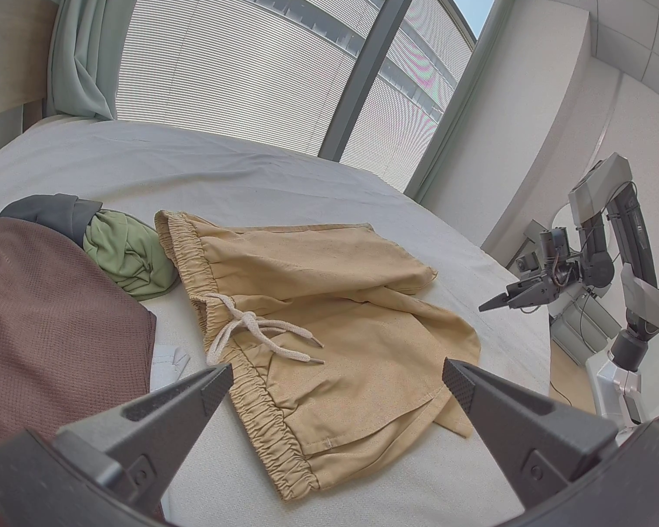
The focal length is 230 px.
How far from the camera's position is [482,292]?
547mm

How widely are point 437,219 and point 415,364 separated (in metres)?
1.109

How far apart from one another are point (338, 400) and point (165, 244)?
0.246 metres

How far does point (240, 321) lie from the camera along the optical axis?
190mm

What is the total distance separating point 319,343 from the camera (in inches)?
9.42

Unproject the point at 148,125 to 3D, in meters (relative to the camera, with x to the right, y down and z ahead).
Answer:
(-0.744, -0.556, 0.667)

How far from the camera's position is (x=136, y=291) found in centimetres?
18.9

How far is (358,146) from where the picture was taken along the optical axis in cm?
148.7

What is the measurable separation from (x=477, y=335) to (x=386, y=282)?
0.812 feet

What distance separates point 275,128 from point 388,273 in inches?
48.39

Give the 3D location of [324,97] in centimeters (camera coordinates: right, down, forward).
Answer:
(-3.6, -103.7, 119.6)

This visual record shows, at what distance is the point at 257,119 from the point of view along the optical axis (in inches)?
41.99

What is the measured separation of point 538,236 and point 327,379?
236.4cm

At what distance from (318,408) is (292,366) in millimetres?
46

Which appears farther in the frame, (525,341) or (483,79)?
(483,79)

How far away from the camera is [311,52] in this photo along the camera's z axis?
3.124 feet

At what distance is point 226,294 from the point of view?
0.679 ft

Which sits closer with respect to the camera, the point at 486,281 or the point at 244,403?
the point at 244,403

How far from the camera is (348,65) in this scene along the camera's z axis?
1.122 meters

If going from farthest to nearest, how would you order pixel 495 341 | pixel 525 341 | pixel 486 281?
pixel 486 281 → pixel 525 341 → pixel 495 341

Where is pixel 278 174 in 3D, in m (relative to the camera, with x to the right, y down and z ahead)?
(-0.169, -0.292, 0.695)

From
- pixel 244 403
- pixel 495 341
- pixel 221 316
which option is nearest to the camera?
pixel 244 403

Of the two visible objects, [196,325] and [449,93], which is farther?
[449,93]
